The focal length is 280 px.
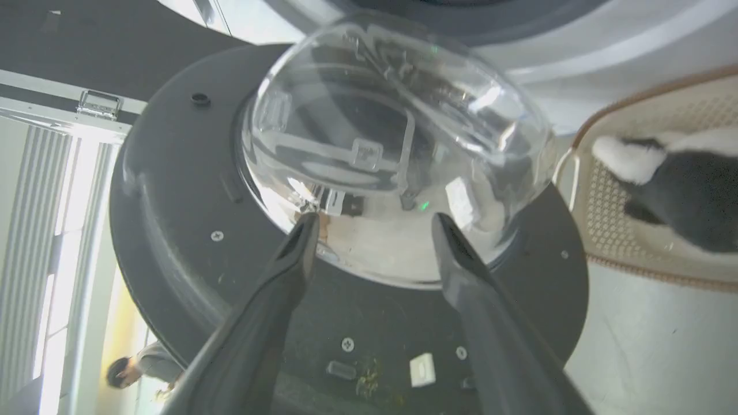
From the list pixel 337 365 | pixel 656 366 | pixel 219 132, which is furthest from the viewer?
pixel 656 366

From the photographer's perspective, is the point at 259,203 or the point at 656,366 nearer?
the point at 259,203

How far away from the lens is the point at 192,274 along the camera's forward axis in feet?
0.520

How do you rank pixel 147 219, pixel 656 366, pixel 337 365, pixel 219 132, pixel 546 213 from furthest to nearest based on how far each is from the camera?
pixel 656 366
pixel 546 213
pixel 219 132
pixel 147 219
pixel 337 365

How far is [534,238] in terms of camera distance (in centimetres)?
24.6

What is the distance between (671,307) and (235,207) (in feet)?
1.977

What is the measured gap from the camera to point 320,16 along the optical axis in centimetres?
39.2

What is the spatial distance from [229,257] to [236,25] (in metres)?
0.451

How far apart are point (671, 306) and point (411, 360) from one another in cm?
49.5

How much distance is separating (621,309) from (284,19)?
28.39 inches

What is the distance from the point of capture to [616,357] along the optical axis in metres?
0.463

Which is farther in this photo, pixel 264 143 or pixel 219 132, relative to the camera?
pixel 219 132

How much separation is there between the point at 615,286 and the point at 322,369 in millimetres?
570

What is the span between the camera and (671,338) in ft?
1.284

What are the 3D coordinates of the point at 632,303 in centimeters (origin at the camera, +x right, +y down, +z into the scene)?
(44.1, 16.6, 45.3)

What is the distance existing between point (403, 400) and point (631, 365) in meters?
0.524

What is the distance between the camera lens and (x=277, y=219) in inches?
7.32

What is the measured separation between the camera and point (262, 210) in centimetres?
18.4

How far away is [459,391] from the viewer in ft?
0.520

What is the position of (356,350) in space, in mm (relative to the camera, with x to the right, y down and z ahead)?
(-7, 82, 158)

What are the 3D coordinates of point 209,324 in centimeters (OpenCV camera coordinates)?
(-8.9, 6.7, 15.6)

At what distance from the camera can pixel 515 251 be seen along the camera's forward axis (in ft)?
0.767

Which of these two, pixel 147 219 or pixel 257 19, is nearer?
pixel 147 219
